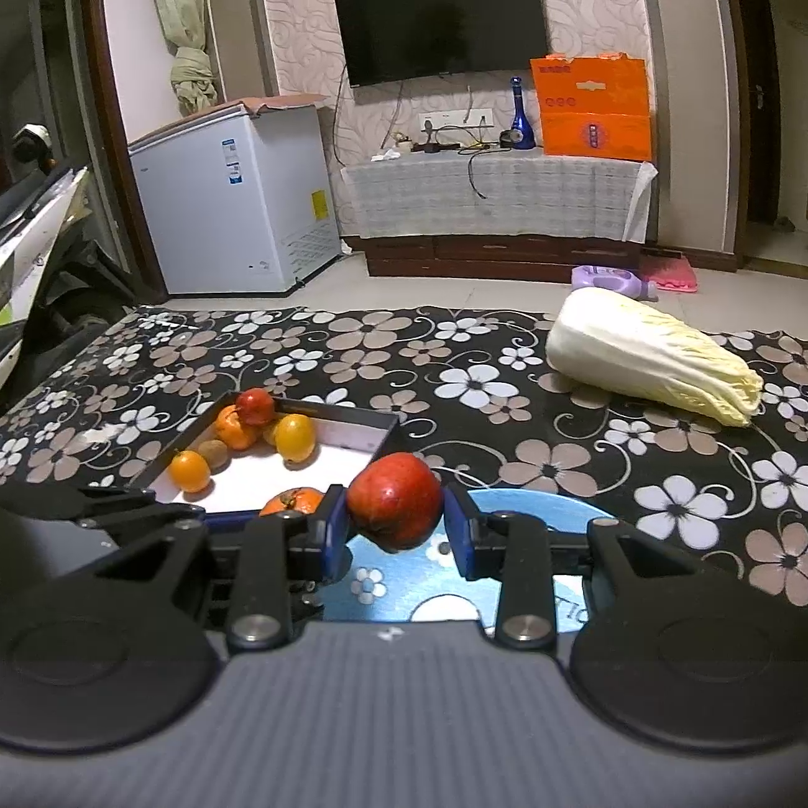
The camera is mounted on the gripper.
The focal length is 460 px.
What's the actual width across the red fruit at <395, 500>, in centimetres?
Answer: Approximately 2.9 cm.
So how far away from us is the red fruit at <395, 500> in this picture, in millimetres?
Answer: Approximately 131 mm.
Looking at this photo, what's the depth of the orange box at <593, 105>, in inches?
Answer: Approximately 50.3 in.
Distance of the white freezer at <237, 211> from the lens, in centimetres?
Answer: Approximately 181.3 cm.
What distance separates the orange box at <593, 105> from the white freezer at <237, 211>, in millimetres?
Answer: Approximately 1482 mm.
